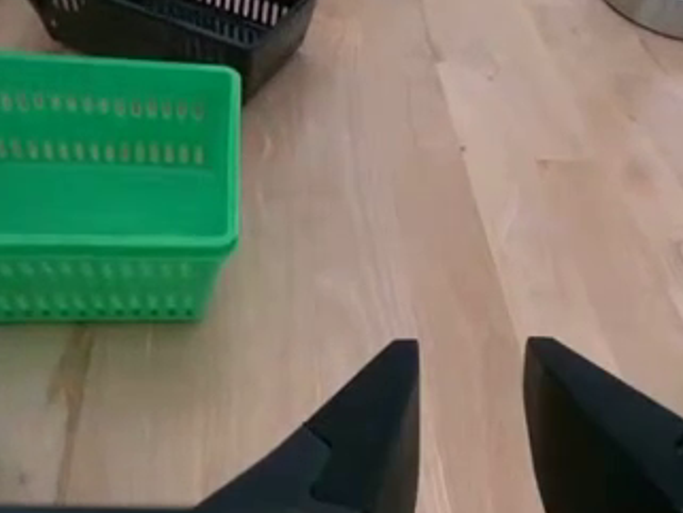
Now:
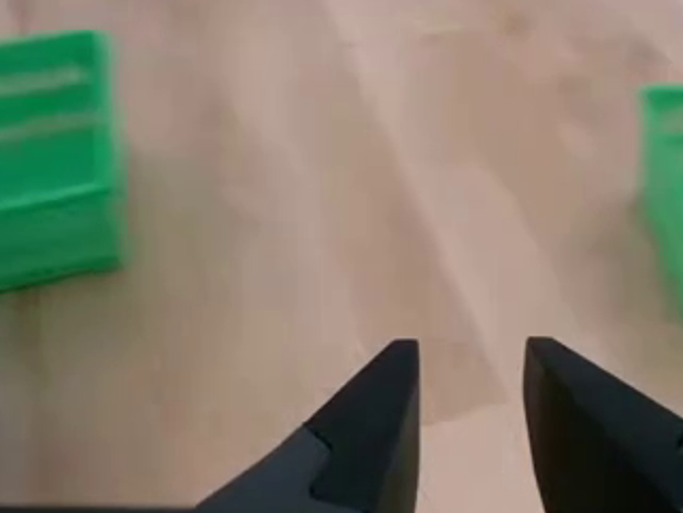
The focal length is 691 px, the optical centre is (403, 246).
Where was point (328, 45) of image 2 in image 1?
[446, 145]
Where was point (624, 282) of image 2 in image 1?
out of view
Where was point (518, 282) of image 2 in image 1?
hidden
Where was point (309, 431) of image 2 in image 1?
on the gripper
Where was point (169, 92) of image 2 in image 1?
[278, 154]
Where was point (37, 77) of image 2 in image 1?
[159, 111]
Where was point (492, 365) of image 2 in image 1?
out of view
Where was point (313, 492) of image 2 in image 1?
on the gripper
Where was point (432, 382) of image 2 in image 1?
out of view
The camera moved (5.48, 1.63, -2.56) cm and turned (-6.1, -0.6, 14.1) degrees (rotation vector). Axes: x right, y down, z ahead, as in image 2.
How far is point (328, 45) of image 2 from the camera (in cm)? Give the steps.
Match in image 1: (446, 145)
Lens distortion: small
With the camera's turn undone = (446, 145) rotated by (6.1, 0.6, -14.1) degrees = (419, 60)
Disparity in x = 419 − 328 = 91 px
Pixels from centre = 419 − 403 = 16 px
Depth = (focal length × move right − pixels from centre × move ahead) / disparity = (691 × 5.48 − 16 × (-2.56)) / 91 = (3786.68 − (-40.96)) / 91 = 3827.64 / 91 = 42.1 cm
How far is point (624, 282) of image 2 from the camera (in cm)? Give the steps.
Match in image 1: out of view, so can't triangulate
Depth by eye ≈ 31.7 cm
